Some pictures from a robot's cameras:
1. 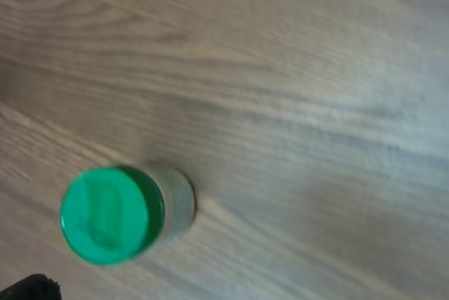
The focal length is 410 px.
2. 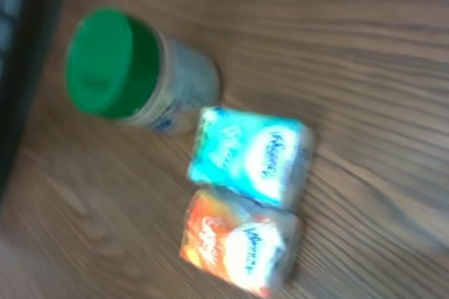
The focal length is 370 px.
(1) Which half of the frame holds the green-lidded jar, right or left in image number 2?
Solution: left
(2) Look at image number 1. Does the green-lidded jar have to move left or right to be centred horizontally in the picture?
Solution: right
